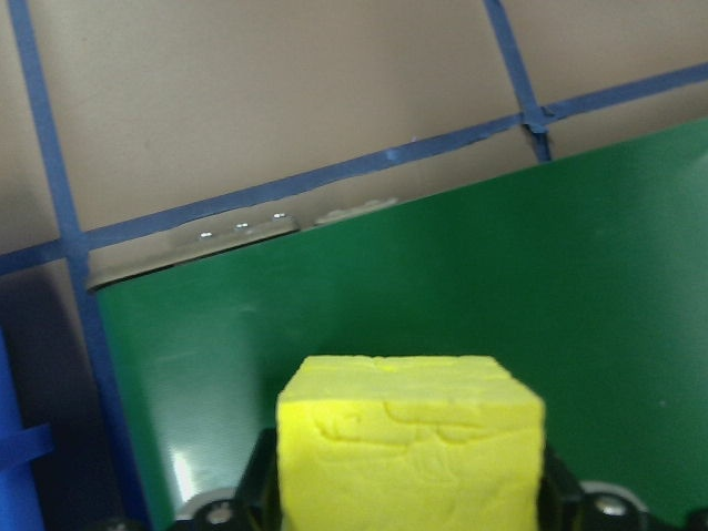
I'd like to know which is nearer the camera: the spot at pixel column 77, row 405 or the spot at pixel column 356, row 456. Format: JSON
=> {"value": "spot at pixel column 356, row 456"}
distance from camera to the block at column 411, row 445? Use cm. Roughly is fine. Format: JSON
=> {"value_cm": 13}
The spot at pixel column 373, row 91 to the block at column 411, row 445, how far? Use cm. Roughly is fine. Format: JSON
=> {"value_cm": 19}
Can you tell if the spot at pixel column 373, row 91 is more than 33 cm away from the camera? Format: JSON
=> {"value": false}
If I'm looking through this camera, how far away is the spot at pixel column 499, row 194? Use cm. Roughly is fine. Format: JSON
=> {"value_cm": 19}
